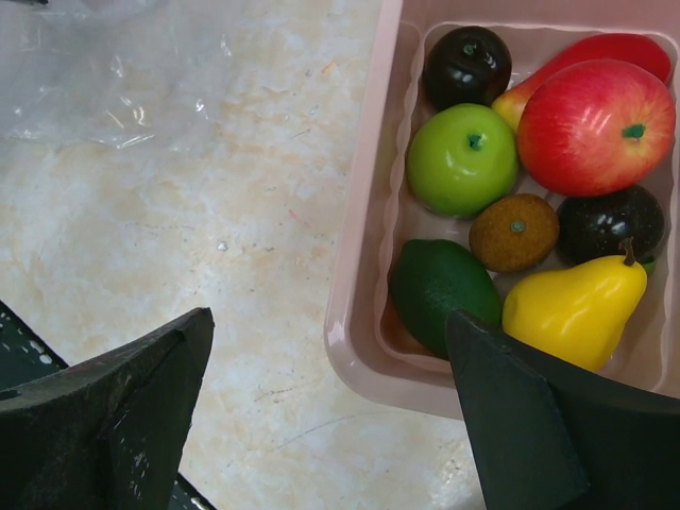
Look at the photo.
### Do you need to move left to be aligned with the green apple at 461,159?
no

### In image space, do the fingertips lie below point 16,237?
yes

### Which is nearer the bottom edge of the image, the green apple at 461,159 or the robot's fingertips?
the robot's fingertips

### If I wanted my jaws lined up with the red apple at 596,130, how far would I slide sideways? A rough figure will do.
right by 0.14 m

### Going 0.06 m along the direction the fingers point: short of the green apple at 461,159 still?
yes

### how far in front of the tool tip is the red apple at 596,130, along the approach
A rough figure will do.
0.11 m

